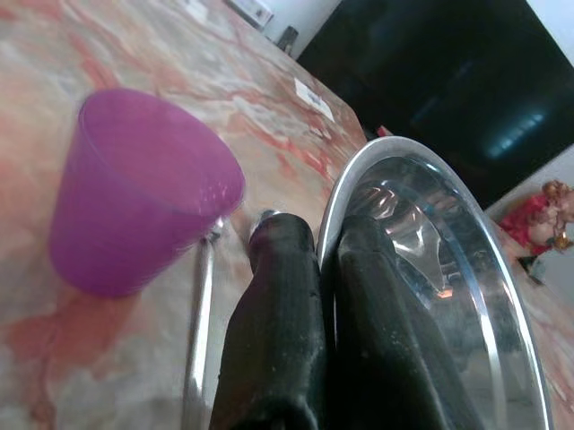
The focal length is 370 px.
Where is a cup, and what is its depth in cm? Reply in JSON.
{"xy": [135, 193], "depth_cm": 12.6}
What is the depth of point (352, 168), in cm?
10.8
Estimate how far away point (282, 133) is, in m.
0.486
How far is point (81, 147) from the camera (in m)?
0.127
